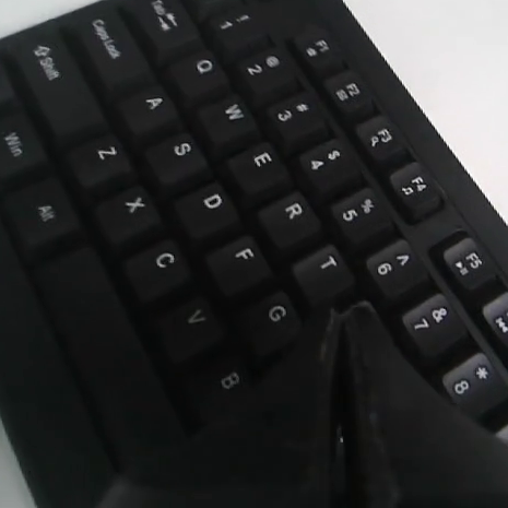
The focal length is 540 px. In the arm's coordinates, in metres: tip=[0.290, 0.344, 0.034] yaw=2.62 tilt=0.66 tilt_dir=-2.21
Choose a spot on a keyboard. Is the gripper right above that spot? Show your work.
Keyboard: at (214, 166)
Spot straight below the gripper: (329, 378)
Offset right in the image: about -0.034 m
Offset up in the image: about 0.060 m
Image right, in the arm's axes = (cos(yaw), sin(yaw)) = (cos(2.62), sin(2.62)) = (-0.867, 0.498)
Image up, in the arm's axes = (-sin(yaw), cos(yaw)) = (-0.498, -0.867)
Move = offset right * image right + offset up * image up = -0.034 * (-0.867, 0.498) + 0.060 * (-0.498, -0.867) = (0.000, -0.069) m
Goal = tip + move = (0.290, 0.344) + (0.000, -0.069) = (0.290, 0.275) m
Distance to move = sqrt(0.000^2 + (-0.069)^2) = 0.069 m
Lined up (within 0.02 m)? 0.069 >= 0.02, so no
